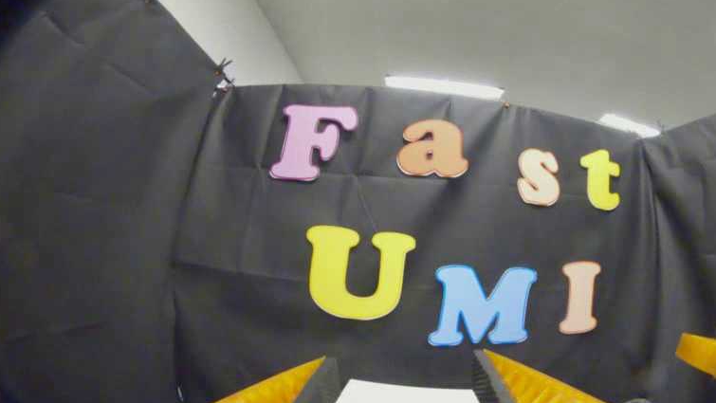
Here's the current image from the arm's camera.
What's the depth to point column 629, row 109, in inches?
roughly 87.6 in
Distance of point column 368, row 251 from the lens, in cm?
roughly 97.1 cm
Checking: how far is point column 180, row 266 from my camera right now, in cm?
roughly 94.3 cm
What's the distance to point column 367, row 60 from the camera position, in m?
roughly 2.924 m
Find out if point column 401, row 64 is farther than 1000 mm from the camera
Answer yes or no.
yes
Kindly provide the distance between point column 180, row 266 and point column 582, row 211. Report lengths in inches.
roughly 61.0 in
